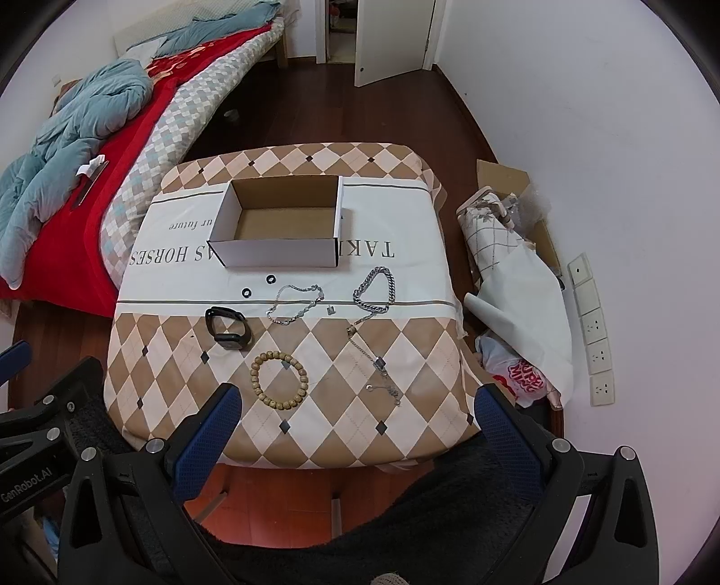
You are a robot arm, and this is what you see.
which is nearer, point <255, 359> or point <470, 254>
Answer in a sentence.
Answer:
Comparing how far point <255, 359> and point <470, 254> are from the camera, the nearer is point <255, 359>.
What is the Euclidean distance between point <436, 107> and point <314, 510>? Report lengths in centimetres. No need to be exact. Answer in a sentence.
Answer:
A string stretched from point <436, 107> to point <314, 510> would measure 207 centimeters.
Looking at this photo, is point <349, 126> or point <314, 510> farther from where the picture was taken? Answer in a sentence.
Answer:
Ranking point <349, 126> and point <314, 510> by depth, the farther comes out as point <349, 126>.
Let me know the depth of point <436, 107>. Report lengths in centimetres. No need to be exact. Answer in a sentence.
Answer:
The range from the camera to point <436, 107> is 137 centimeters.
